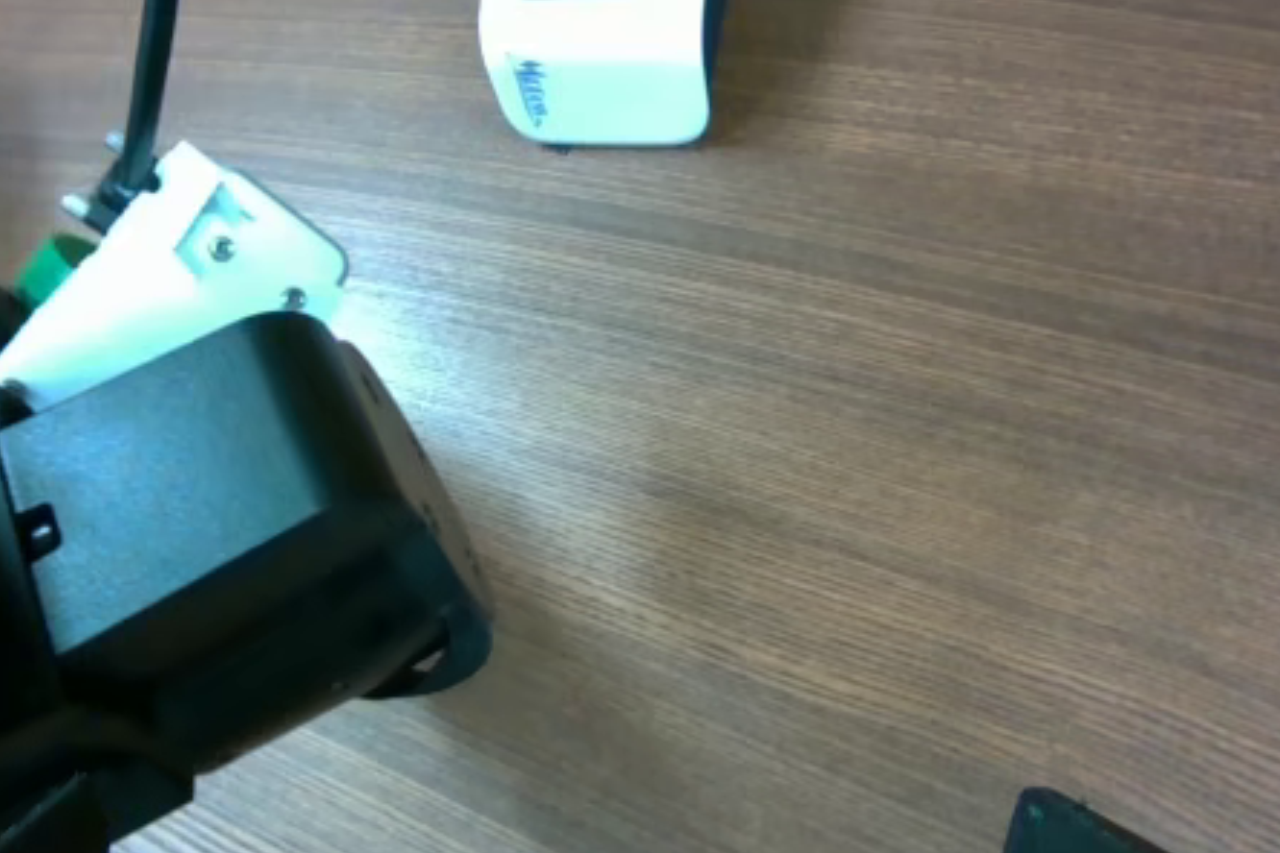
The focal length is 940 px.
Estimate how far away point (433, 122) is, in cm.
43.7
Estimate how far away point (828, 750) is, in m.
0.315
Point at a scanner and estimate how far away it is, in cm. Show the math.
Location: (601, 56)
Opposite edges: (482, 60), (713, 60)
Size in pixels = 713 - 482 = 231 px
Actual size: about 9.3 cm
Depth = focal length * actual size / size in pixels = 940 * 9.3 / 231 = 37.8 cm
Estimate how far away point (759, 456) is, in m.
0.348
